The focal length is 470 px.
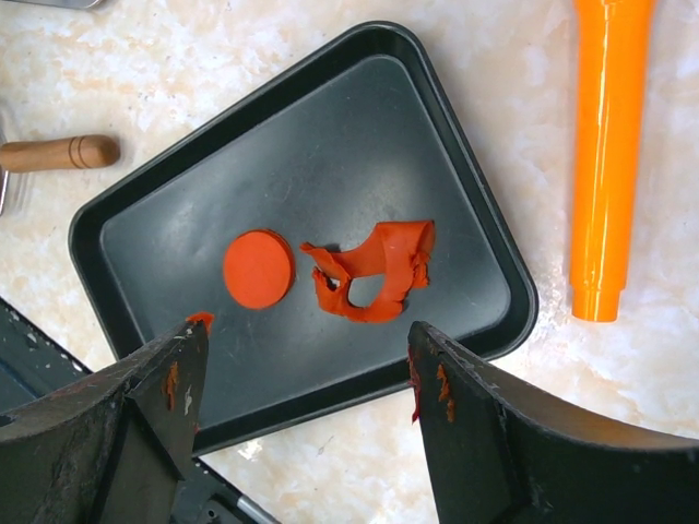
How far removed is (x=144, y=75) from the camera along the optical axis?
1.290 feet

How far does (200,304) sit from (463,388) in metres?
0.343

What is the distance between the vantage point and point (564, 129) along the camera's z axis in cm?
31.3

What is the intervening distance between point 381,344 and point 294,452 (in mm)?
126

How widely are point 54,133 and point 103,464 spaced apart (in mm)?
454

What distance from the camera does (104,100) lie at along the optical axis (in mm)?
408

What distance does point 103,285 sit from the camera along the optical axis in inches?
16.44

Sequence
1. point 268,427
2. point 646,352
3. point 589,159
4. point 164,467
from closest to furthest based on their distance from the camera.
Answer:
point 164,467 < point 589,159 < point 646,352 < point 268,427

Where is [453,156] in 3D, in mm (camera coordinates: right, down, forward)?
(71, -72, 329)

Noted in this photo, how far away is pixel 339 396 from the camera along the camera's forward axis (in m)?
0.361

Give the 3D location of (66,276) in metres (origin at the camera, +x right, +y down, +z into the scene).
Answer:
(-0.280, 0.015, 0.445)

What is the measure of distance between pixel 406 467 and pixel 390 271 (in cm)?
15.7

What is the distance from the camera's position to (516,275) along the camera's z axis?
314 millimetres

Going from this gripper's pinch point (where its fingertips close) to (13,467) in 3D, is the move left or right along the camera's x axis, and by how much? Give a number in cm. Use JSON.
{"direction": "left", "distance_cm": 2.5}

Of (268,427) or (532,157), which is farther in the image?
(268,427)

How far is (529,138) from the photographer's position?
1.047ft

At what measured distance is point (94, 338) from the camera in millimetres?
445

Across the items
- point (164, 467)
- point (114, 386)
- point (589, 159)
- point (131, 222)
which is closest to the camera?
point (114, 386)

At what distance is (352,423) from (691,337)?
0.782 ft

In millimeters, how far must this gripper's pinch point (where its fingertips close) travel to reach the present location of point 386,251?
203

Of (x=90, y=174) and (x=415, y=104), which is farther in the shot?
(x=90, y=174)

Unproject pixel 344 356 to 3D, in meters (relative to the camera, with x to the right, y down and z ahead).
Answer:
(-0.005, 0.074, 0.373)

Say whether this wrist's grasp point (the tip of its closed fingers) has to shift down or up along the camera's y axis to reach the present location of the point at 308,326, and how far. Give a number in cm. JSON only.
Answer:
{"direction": "down", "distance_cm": 3.1}

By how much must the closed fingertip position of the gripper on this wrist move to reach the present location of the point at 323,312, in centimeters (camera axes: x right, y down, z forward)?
(-0.7, 1.9, 22.5)

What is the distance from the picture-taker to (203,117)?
382 mm

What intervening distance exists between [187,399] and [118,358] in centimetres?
32.7

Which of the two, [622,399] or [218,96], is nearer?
[622,399]
